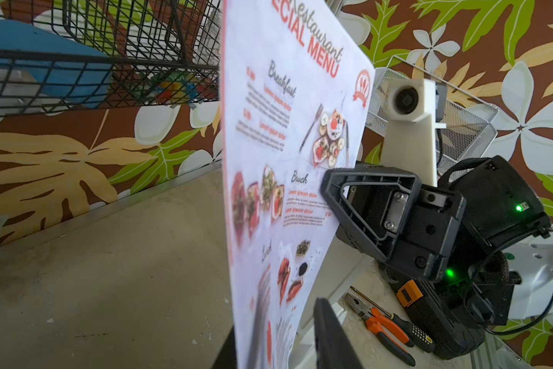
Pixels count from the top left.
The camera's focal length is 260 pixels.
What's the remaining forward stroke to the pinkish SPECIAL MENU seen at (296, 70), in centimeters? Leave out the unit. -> 4.3
